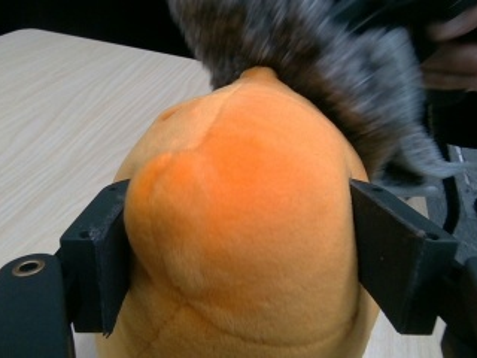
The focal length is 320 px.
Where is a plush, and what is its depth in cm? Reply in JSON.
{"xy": [240, 164], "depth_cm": 6.9}
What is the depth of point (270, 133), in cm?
7.4
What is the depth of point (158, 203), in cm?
7.0
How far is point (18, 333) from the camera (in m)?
0.048
